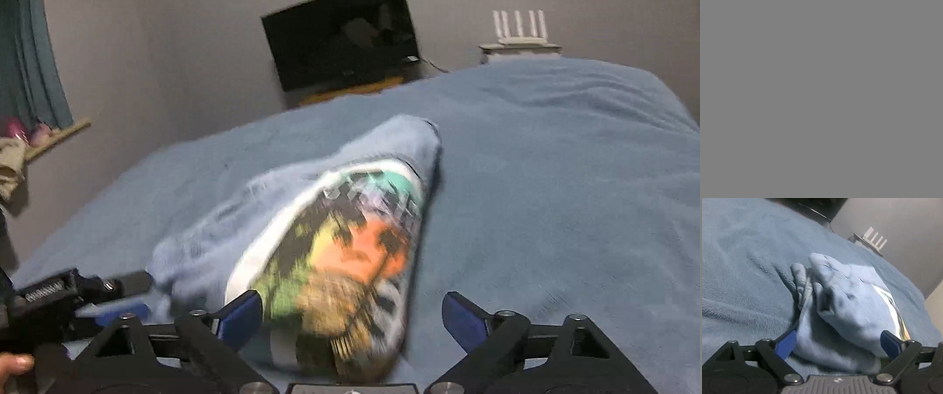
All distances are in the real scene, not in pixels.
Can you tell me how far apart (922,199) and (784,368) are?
2.419 metres

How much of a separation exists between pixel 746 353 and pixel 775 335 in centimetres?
12.0

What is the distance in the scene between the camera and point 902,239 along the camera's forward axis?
1.862m

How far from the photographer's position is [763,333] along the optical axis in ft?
0.644

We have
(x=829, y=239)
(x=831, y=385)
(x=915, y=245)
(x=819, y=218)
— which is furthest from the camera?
(x=915, y=245)

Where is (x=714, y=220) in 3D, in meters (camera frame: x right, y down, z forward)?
(-0.262, -0.176, 0.274)

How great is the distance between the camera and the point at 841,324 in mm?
195

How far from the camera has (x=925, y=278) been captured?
226.6cm

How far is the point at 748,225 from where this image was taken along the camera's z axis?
13.86 inches

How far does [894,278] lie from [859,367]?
0.692 metres

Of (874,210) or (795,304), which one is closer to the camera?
(795,304)

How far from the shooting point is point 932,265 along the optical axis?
2.144 meters

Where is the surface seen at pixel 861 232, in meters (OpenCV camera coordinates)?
(0.469, -0.792, 1.775)

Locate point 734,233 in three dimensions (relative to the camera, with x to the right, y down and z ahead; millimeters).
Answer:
(-204, -139, 294)

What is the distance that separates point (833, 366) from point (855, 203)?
183.8 cm

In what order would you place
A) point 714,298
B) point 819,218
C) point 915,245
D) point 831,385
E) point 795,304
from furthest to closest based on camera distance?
1. point 915,245
2. point 819,218
3. point 795,304
4. point 714,298
5. point 831,385

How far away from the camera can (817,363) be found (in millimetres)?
199

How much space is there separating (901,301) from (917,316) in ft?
0.337

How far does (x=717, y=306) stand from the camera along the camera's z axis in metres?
0.169

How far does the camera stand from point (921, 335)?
17.95 inches

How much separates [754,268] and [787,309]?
10.3cm

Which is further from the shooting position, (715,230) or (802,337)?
(715,230)

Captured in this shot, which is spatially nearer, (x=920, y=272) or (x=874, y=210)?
(x=874, y=210)
